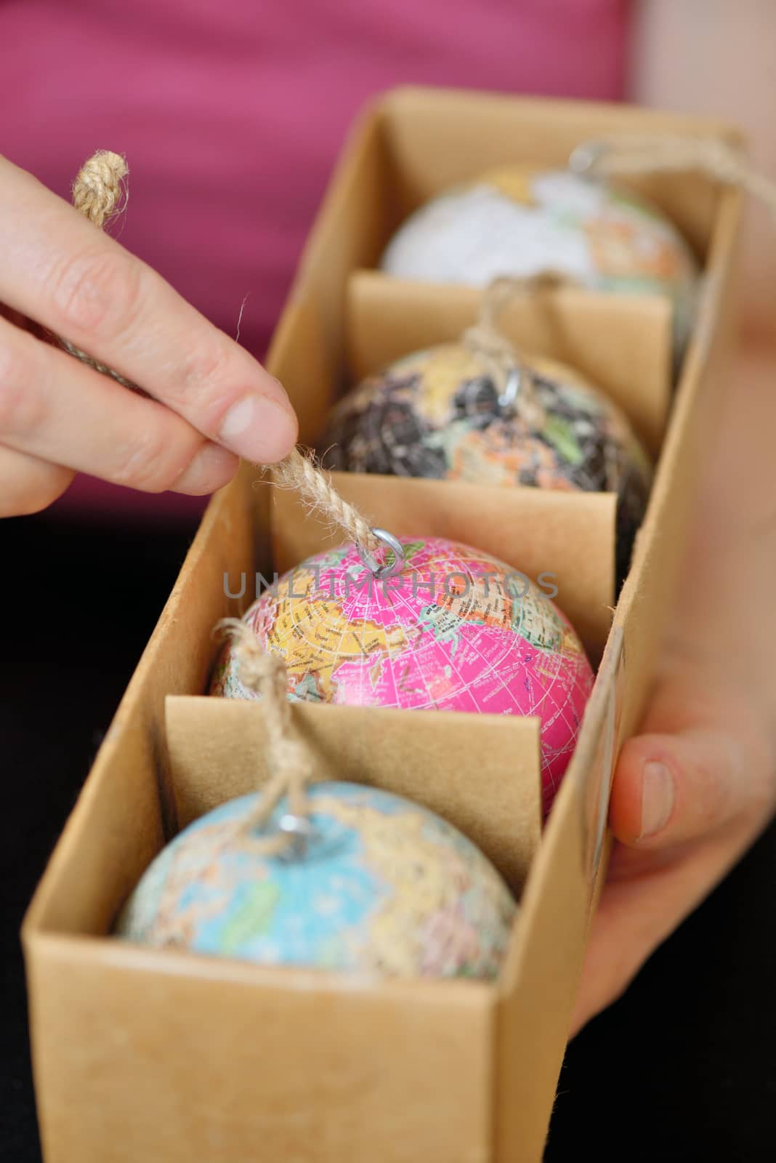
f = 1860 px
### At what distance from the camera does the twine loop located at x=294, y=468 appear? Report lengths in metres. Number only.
0.293

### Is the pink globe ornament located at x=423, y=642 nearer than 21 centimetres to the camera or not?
no

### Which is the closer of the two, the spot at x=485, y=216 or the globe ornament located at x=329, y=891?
globe ornament located at x=329, y=891

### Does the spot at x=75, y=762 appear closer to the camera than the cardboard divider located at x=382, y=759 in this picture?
no

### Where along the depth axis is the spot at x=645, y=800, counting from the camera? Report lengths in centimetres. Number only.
30.5

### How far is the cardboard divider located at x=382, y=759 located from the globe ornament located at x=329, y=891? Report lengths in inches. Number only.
1.3

